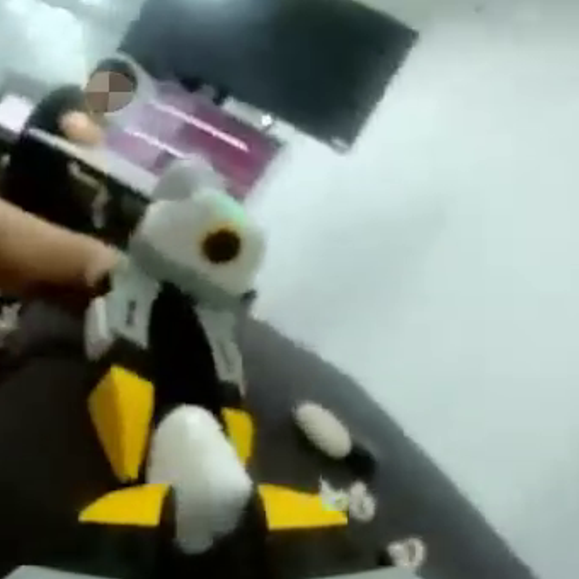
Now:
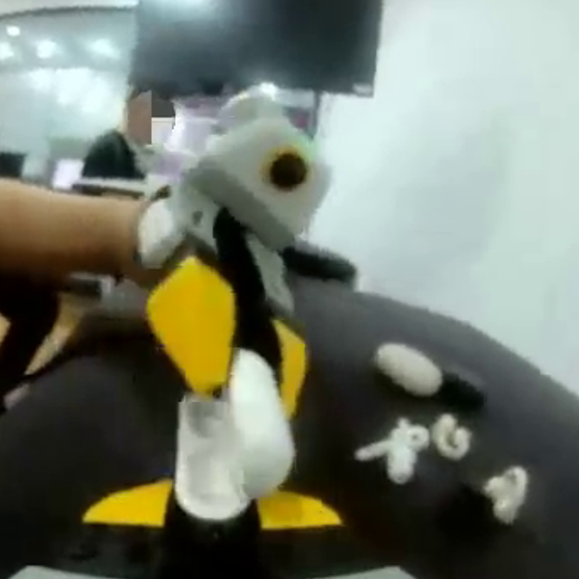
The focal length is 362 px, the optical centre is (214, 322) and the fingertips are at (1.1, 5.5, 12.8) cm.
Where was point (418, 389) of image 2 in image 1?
[331, 451]
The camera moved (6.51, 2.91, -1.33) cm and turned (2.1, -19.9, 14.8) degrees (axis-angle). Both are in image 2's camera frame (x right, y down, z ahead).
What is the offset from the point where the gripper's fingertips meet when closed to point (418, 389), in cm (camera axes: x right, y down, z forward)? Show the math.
Same point in image 1: (331, 451)
Lens distortion: significant, but it mostly cancels in the depth
With the camera's turn undone = (331, 451) rotated by (-2.1, 19.9, -14.8) degrees = (539, 436)
Shift in x = 539 - 418 = 121 px
Pixels from centre = 539 - 214 = 325 px
Depth = (focal length * move right - pixels from centre * move ahead) / shift = (362 * 6.51 - 325 * (-1.33)) / 121 = (2356.62 - (-432.25)) / 121 = 2788.87 / 121 = 23.0 cm
Right of the camera: about 14.8 cm
Down from the camera: about 4.9 cm
Offset = (right, down, depth) - fingertips = (14.8, 4.9, 23.0) - (1.1, 5.5, 12.8) = (13.7, -0.6, 10.2) cm
Would the fingertips close on that exact spot? no
